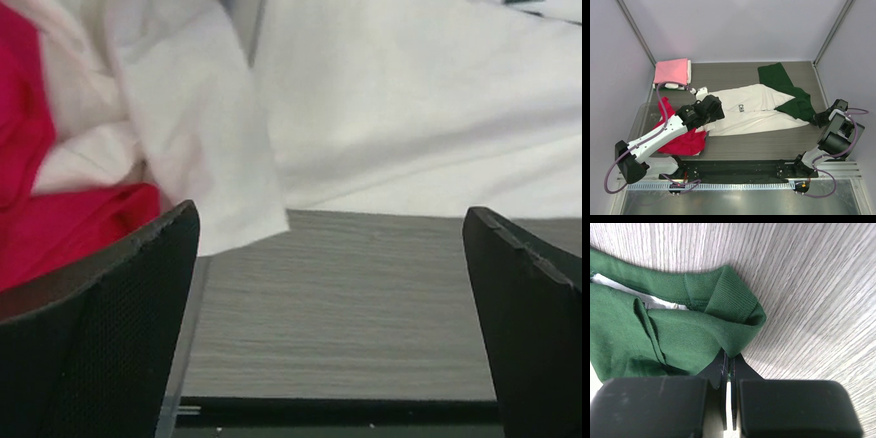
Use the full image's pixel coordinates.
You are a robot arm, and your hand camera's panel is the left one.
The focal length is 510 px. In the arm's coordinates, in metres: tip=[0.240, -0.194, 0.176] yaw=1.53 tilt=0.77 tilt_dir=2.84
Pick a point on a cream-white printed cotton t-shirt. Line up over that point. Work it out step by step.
Cream-white printed cotton t-shirt: pixel (449, 101)
Where the gripper would land: (271, 148)
Error right in the image: about 0.114 m
Error up in the image: about 0.028 m
Image right, in the arm's axes = (cos(yaw), sin(yaw)) = (cos(1.53), sin(1.53)) = (0.041, 0.999)
Image up, in the arm's axes = (-sin(yaw), cos(yaw)) = (-0.999, 0.041)
Move = error right * image right + error up * image up = 0.114 * (0.041, 0.999) + 0.028 * (-0.999, 0.041) = (-0.023, 0.115) m
Goal = tip + move = (0.240, -0.194) + (-0.023, 0.115) = (0.217, -0.079) m
Length of the move = sqrt((-0.023)^2 + 0.115^2) = 0.117 m
Lined up to begin with (within 0.02 m)? 0.117 >= 0.02, so no
